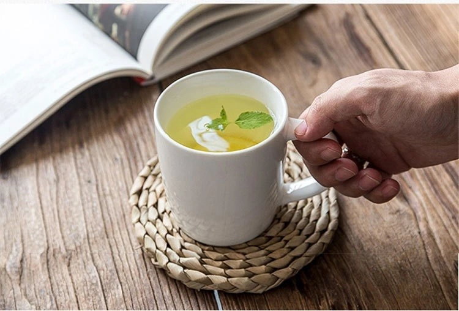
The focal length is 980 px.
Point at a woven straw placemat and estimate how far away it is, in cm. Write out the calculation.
Location: (241, 259)
Opposite edges: (136, 237), (331, 239)
Size in pixels = √((331 - 136)² + (239 - 237)²) = 195 px
Real size ≈ 13.2 cm
Depth = focal length · real size / size in pixels = 980 · 13.2 / 195 = 66.3 cm
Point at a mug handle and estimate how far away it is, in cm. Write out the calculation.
Location: (303, 183)
Opposite edges: (299, 199), (300, 119)
Size in pixels = √((300 - 299)² + (199 - 119)²) = 80 px
Real size ≈ 5.5 cm
Depth = focal length · real size / size in pixels = 980 · 5.5 / 80 = 67.4 cm
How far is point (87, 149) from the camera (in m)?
0.76
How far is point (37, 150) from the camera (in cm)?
76.0
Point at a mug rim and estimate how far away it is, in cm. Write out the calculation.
Location: (221, 153)
Opposite edges: (153, 114), (287, 114)
Size in pixels = 287 - 153 = 134 px
Real size ≈ 8.4 cm
Depth = focal length · real size / size in pixels = 980 · 8.4 / 134 = 61.4 cm
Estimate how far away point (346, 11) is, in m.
0.89
